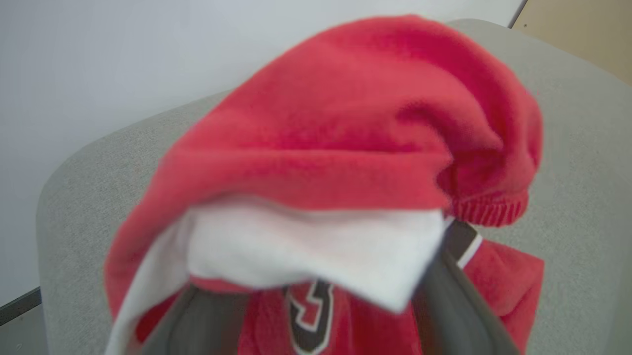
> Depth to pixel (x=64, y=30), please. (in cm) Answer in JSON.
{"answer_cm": 24}
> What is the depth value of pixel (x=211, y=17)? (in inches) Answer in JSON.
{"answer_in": 12}
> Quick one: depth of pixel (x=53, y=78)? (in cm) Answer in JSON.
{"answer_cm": 26}
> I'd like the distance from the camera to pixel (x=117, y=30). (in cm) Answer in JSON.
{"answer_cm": 27}
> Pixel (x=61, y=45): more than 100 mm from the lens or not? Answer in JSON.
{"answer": true}
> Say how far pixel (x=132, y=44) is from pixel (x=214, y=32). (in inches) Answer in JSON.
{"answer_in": 4}
